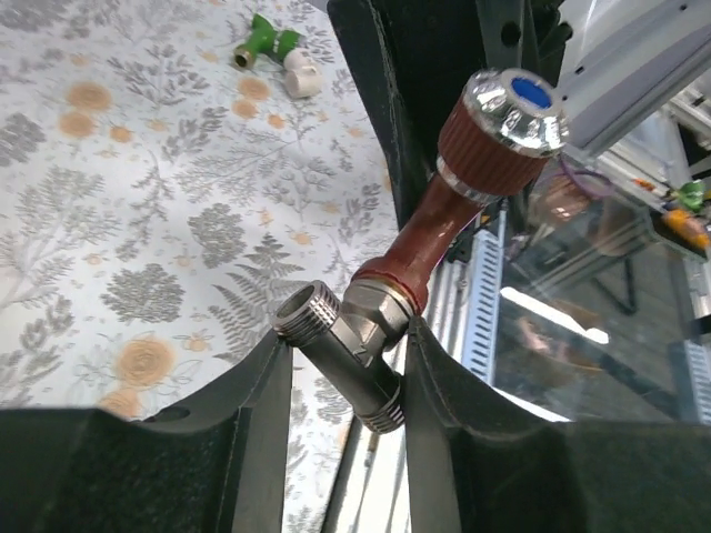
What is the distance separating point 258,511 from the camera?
71 mm

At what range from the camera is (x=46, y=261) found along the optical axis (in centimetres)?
34.8

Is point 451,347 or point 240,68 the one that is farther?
point 240,68

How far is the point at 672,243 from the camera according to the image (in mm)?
759

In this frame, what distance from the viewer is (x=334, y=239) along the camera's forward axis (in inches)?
18.69

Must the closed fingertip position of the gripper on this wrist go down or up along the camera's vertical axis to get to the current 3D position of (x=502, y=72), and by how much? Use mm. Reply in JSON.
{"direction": "up", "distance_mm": 83}

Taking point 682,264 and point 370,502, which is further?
point 682,264

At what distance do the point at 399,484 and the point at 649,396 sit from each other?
612 millimetres

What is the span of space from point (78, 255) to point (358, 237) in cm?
27.0

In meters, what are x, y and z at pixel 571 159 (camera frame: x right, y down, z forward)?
(0.382, -0.203, 0.769)

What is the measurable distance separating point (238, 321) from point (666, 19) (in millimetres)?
455

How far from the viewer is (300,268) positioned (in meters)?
0.440

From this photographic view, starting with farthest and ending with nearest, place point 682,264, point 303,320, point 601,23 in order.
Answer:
point 682,264 > point 601,23 > point 303,320

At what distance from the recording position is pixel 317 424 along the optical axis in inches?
14.65

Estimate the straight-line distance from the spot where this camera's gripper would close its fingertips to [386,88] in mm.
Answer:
109

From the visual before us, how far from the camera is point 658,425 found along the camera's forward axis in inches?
1.36

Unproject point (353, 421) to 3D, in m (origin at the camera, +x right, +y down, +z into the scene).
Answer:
(-0.004, 0.134, 0.388)

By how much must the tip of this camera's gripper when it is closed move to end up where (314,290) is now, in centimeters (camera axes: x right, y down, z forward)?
(-0.9, -1.3, -2.4)

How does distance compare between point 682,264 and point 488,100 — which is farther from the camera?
point 682,264

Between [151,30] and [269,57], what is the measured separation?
0.469 feet

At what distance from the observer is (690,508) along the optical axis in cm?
3.0

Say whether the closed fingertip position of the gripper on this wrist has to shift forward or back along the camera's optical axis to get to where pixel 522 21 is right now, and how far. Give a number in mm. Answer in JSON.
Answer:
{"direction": "forward", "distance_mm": 21}

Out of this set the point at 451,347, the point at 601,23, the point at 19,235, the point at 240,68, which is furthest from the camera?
the point at 240,68

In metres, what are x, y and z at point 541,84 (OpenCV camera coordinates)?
(0.061, -0.062, 0.142)

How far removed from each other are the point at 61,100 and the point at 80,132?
43mm

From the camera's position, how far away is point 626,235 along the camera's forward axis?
0.718 m
